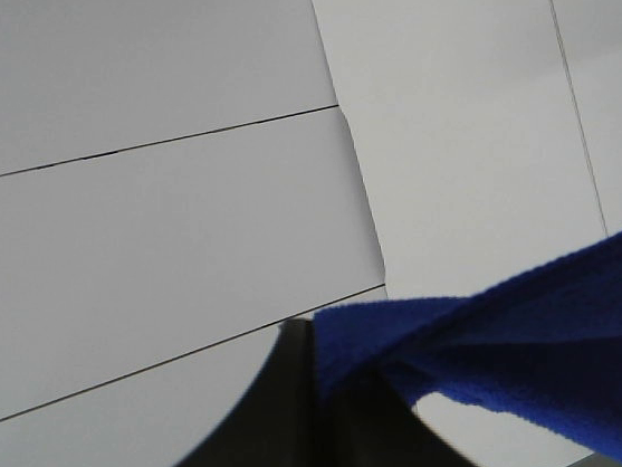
Where along the depth axis is the spot at pixel <532, 213>, counting from the camera? No need to be exact. Answer in a sentence.
Measured from the camera, the spot at pixel <532, 213> is 734 mm away.
Checking: how far is the spot at pixel <344, 137> from my camera right now? No need to be exact. Answer in a sentence.
The z-distance from the camera to the spot at pixel <344, 137> is 1146 mm.
Relative to the camera, is the spot at pixel <417, 44> nearer than the spot at pixel <251, 3>?
yes
Tell me the distance between the camera and the spot at pixel <306, 287>. No need to be exact. Answer in a sentence.
Judging by eye, the spot at pixel <306, 287> is 1123 mm from the camera.
From the camera, how far is the spot at pixel <230, 257>? No need to be exact. Answer in a sentence.
The distance between the lens and the spot at pixel <230, 257> is 1069 mm.
How far is the spot at pixel <162, 273> from me, looking through this camera? No need to be exact. Answer in a sentence.
The range from the camera to the spot at pixel <162, 273> is 1023 mm.
